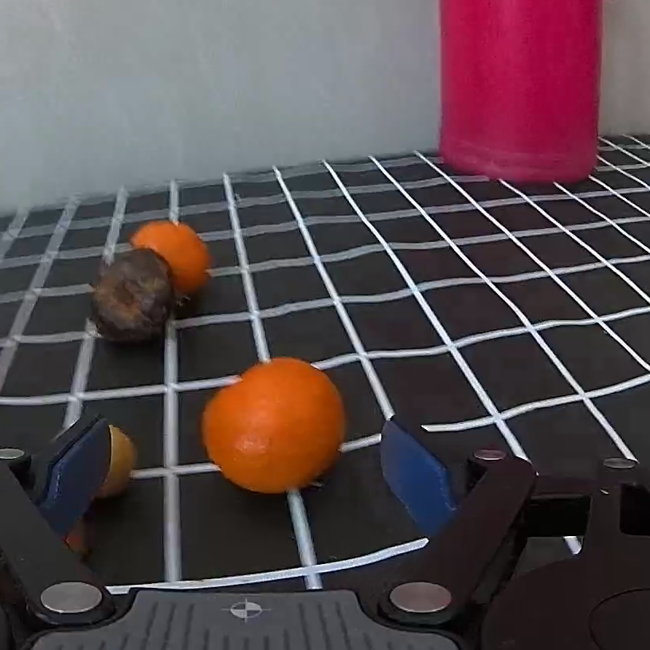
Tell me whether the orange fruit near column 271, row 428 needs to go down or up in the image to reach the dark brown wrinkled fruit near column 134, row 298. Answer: up
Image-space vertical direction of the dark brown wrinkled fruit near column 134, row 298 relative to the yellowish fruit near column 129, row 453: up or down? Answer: up
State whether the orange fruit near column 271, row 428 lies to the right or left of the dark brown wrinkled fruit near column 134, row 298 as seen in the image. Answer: right
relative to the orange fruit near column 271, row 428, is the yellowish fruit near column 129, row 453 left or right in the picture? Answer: left
